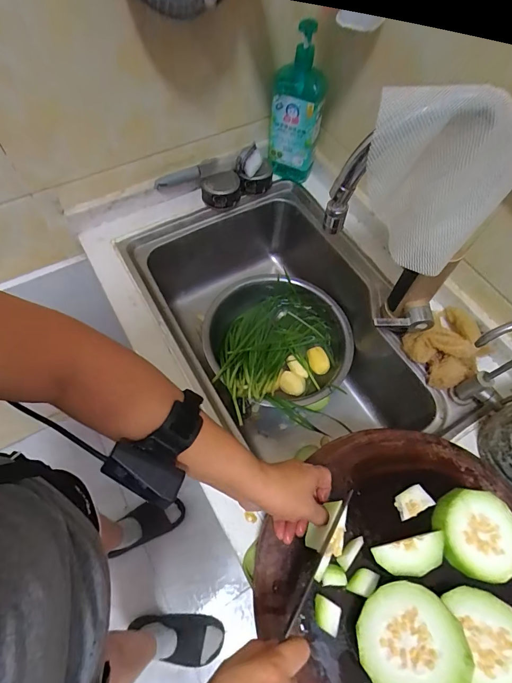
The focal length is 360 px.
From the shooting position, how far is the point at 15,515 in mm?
305

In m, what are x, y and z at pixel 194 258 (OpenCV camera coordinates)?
(-0.145, -0.197, 0.864)

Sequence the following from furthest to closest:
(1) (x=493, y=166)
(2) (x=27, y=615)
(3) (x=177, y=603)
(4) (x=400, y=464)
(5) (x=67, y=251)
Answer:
(3) (x=177, y=603) > (5) (x=67, y=251) > (4) (x=400, y=464) > (1) (x=493, y=166) > (2) (x=27, y=615)

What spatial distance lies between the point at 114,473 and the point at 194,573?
1033mm

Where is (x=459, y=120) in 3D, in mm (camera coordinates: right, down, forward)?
(184, -199, 328)

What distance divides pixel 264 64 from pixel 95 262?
558mm

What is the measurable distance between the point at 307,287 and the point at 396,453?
0.47 meters

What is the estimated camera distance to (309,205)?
0.88m

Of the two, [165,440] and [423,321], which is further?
[423,321]

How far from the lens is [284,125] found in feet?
2.45

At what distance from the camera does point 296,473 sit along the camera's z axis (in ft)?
1.35

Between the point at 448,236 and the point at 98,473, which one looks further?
the point at 98,473

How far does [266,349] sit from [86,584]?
559 millimetres

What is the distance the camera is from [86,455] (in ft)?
3.68

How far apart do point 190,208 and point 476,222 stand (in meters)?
0.60

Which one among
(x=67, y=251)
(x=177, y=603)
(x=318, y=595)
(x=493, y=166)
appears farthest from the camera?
(x=177, y=603)

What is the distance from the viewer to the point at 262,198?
32.67 inches

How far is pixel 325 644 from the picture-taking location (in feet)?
1.34

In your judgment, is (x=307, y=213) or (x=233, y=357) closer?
(x=233, y=357)

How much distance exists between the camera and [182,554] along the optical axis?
1.19 meters

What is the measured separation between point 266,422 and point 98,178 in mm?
589

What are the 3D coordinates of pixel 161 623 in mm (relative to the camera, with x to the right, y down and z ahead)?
(-267, 800, 1033)

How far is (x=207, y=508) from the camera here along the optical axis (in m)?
1.24
